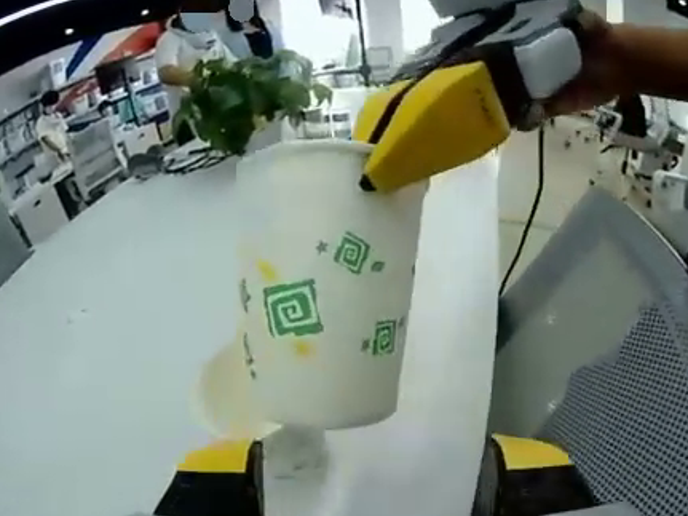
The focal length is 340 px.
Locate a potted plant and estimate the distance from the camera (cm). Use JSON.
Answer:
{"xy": [245, 93], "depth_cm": 67.4}

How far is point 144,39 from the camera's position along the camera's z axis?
4.17m

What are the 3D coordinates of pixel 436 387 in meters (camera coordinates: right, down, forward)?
(0.082, 0.116, 0.279)

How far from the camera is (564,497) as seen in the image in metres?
0.06

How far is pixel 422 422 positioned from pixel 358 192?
0.23 metres

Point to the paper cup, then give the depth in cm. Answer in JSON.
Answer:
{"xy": [320, 285], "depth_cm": 9.5}

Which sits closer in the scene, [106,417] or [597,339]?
[597,339]

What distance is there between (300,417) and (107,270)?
0.62 m

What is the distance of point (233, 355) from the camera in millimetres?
202

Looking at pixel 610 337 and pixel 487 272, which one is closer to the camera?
pixel 610 337

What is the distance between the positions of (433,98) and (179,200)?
0.78m

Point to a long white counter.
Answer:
(77,365)

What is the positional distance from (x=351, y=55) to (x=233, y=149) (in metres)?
1.67

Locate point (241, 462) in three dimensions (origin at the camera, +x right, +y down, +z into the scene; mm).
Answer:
(-32, 59, 83)

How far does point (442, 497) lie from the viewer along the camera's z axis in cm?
19.6

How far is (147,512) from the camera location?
0.20 m

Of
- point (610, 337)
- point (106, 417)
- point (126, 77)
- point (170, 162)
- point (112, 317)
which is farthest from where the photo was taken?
point (126, 77)

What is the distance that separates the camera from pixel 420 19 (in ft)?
14.00

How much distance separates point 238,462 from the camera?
0.08 metres

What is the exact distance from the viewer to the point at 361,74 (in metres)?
2.05
